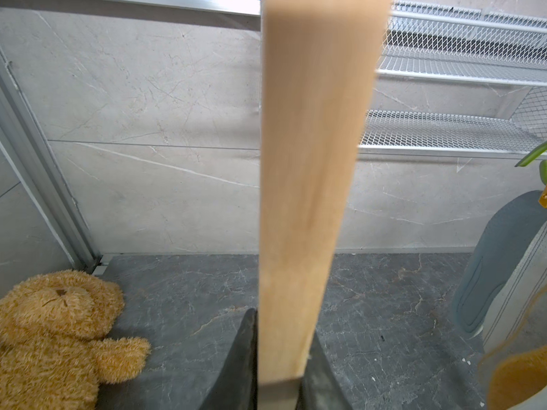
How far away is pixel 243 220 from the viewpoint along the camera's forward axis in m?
0.482

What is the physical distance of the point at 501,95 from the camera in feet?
1.219

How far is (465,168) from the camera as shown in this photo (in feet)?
1.497

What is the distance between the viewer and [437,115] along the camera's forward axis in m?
0.381

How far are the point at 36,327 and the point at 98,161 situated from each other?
0.230 meters

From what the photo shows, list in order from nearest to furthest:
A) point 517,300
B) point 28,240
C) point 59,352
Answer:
point 517,300 → point 59,352 → point 28,240

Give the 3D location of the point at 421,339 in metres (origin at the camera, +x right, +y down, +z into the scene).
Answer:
(0.254, 0.215, 0.398)

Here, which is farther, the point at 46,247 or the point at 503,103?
the point at 46,247

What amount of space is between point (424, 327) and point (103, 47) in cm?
64.6

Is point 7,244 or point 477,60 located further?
point 7,244

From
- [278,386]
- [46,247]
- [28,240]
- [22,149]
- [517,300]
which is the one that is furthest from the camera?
[46,247]

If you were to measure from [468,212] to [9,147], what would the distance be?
86.0 centimetres

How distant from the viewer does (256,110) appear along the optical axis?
356 millimetres

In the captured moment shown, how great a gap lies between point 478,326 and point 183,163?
19.46 inches

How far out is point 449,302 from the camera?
452mm

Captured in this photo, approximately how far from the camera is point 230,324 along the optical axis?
39.6 cm

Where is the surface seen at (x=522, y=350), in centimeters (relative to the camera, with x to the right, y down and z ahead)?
(28.6, 15.7, 26.4)

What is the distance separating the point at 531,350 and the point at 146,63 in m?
0.569

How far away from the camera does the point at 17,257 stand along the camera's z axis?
1.193 ft

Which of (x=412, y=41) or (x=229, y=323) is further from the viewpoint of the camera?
(x=229, y=323)

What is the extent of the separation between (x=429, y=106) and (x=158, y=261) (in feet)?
1.884

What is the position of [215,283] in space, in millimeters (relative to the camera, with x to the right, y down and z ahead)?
(-111, 140, 450)

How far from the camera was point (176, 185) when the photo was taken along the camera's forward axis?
1.386 feet
